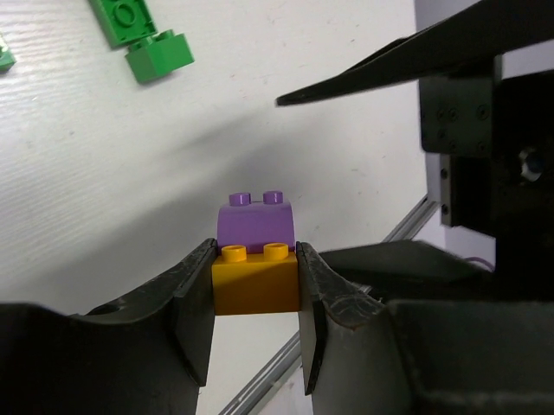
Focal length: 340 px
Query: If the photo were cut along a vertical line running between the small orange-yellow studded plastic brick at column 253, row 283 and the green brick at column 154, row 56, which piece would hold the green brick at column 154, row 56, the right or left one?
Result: left
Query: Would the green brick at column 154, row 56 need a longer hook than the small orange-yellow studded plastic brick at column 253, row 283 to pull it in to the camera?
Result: yes
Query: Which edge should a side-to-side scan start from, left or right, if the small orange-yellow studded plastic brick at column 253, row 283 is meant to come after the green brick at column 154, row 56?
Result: left
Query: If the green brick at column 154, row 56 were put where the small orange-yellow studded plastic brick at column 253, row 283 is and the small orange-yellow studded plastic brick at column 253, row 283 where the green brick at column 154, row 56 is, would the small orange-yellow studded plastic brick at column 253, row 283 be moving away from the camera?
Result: yes
